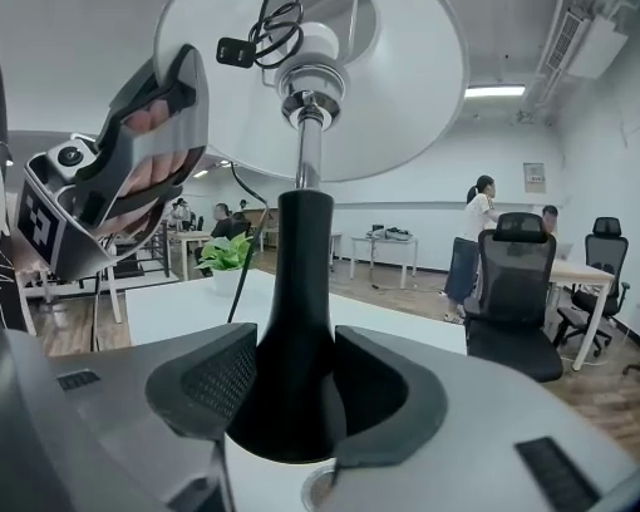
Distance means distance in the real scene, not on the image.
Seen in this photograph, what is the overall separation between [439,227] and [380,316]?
3958 millimetres

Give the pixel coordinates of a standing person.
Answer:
(480, 220)

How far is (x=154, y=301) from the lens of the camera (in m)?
0.479

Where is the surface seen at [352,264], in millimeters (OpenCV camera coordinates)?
(590, 153, 3509)

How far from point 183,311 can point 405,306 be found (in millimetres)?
2415

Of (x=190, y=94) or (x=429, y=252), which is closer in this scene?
(x=190, y=94)

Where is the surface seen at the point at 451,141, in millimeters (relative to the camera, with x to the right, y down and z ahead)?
(2721, -2207, 3070)

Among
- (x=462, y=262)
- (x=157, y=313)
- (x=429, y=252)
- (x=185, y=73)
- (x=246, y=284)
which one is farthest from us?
(x=429, y=252)

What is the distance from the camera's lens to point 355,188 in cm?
441.5

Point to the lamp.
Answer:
(300, 121)

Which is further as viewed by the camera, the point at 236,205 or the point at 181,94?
the point at 236,205

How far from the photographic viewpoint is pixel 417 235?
3943mm

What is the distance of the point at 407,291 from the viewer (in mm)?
2814

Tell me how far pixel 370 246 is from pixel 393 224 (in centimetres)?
73.1

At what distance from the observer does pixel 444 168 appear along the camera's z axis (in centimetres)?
328.5

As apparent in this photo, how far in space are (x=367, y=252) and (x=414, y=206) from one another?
150.7 centimetres

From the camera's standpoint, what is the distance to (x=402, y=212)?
158.69 inches

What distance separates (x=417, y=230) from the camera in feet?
12.877

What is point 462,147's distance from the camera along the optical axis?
298.7 cm
